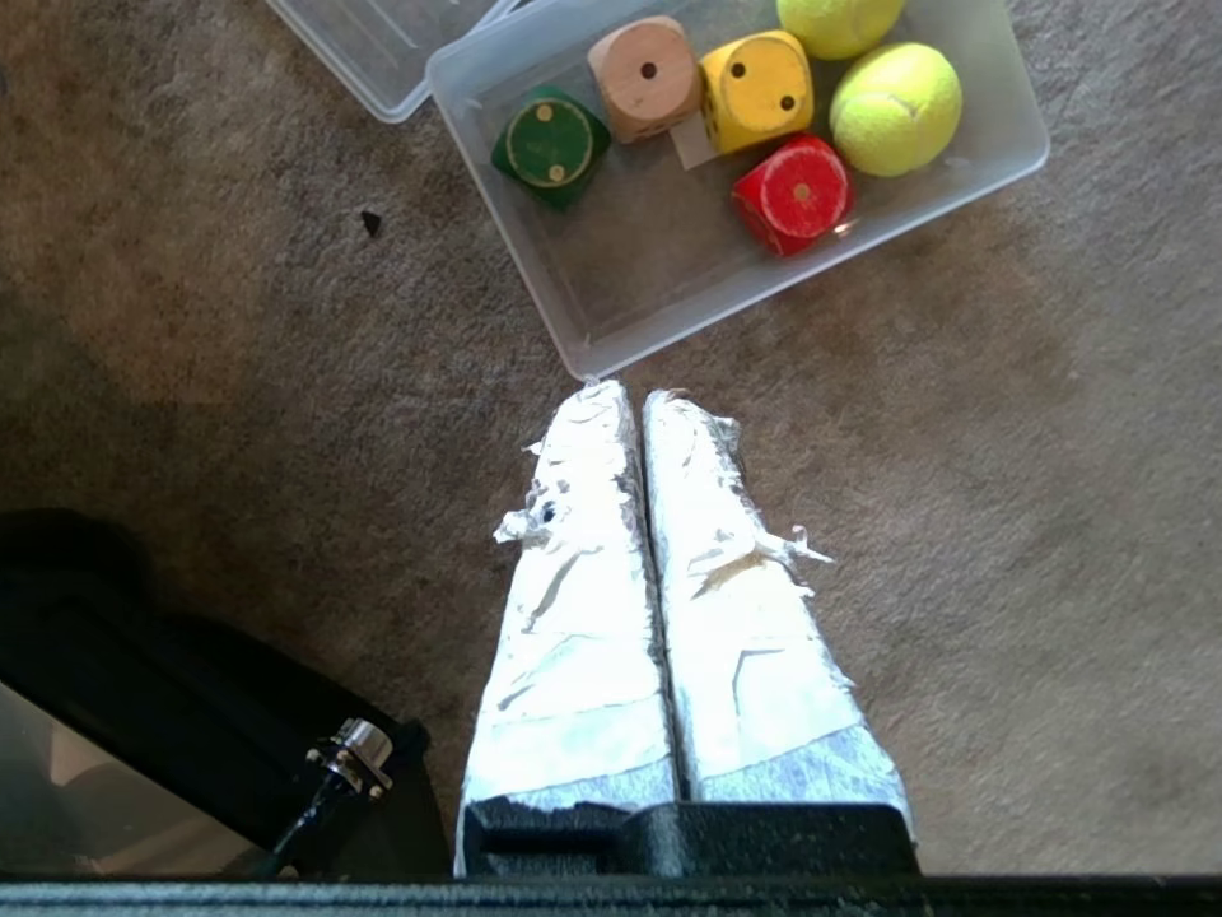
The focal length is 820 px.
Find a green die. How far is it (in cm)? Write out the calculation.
Pixel: (550, 142)
Endpoints: (523, 186), (584, 105)
Size in pixels = √((584 - 523)² + (186 - 105)²) = 101 px
Real size ≈ 5.1 cm
Distance from the camera = focal length · real size / size in pixels = 820 · 5.1 / 101 = 41.4 cm
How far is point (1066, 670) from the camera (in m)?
0.56
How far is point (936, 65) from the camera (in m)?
0.41
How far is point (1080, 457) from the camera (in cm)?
51.9
